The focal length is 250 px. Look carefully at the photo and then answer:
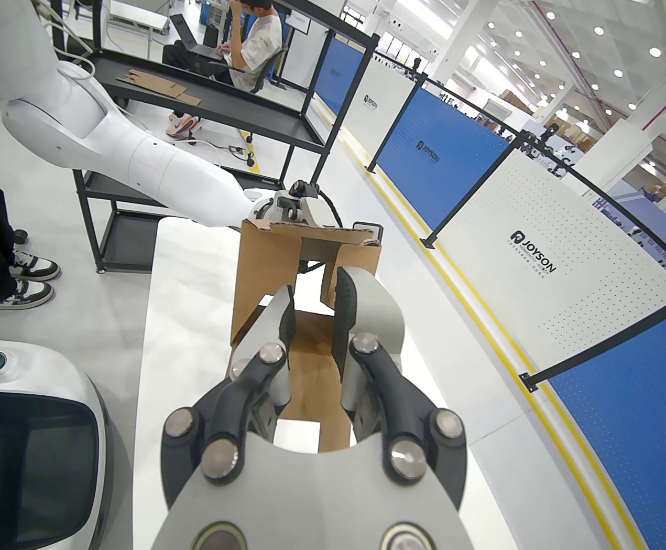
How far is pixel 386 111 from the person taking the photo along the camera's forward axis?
2459 millimetres

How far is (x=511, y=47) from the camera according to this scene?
451.5 cm

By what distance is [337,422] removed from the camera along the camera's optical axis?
15.7cm

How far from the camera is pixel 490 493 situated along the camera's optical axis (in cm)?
48.6

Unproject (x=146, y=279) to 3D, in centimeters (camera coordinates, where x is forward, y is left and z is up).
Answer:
(95.2, 71.7, -2.4)

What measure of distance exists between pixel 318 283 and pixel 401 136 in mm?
2224

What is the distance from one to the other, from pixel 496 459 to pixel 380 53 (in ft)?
11.705

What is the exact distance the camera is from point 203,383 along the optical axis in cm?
39.0

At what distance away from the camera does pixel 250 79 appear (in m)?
1.484

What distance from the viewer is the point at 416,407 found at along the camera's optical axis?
0.072 m

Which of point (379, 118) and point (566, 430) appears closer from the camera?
point (566, 430)

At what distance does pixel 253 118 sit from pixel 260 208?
68.3 centimetres

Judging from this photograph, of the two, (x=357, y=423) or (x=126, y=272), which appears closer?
(x=357, y=423)

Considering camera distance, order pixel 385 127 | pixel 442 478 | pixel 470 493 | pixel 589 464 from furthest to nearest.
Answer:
pixel 385 127 → pixel 589 464 → pixel 470 493 → pixel 442 478

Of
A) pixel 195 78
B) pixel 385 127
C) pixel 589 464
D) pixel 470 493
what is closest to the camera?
pixel 470 493

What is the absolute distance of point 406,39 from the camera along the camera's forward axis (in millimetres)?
4706

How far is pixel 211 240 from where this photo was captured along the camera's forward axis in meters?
0.558

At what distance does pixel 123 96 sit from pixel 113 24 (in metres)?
3.259

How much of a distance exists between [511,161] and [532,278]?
771mm

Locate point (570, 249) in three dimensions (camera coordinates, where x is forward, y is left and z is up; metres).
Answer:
(1.430, -1.365, 0.142)

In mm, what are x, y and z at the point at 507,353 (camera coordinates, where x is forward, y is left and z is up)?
(1640, -1119, -512)

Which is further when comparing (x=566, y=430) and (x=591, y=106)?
(x=591, y=106)

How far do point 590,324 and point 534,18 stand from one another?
5.888 meters
